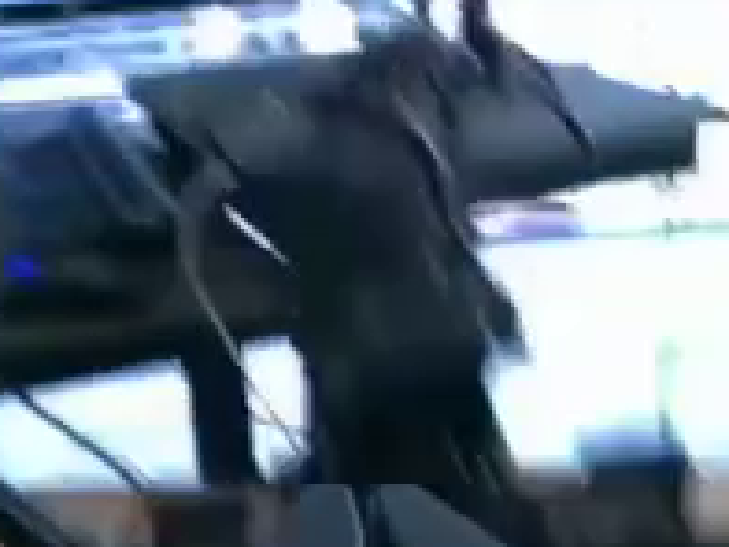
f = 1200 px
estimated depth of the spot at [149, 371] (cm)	93.8
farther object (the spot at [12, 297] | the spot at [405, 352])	spot at [12, 297]
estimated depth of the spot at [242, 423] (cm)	96.6
